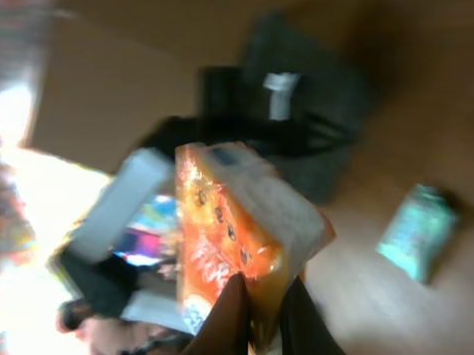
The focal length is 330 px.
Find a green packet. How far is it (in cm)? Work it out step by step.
Position in the image: (413, 244)
Endpoints: (400, 267), (440, 195)
Apparent size = √((440 − 400)² + (267 − 195)²) = 82 px
True size ≈ 11.6 cm
Depth = focal length × true size / apparent size = 330 × 11.6 / 82 = 46.7 cm
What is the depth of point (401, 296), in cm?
47.3
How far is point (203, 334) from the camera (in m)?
0.06
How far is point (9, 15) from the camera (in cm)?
231.4
